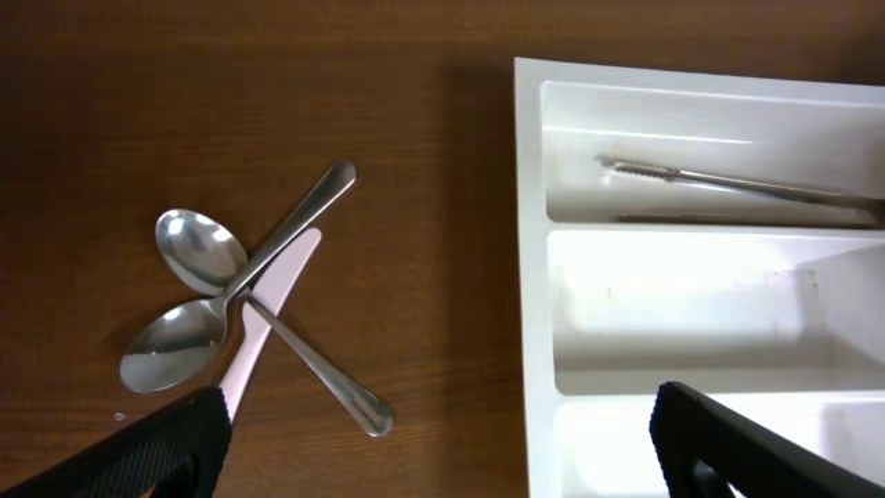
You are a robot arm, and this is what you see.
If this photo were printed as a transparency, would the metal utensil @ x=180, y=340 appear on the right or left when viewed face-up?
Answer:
left
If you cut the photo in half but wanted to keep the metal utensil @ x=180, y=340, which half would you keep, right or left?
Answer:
left
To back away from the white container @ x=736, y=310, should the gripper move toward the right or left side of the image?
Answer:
left
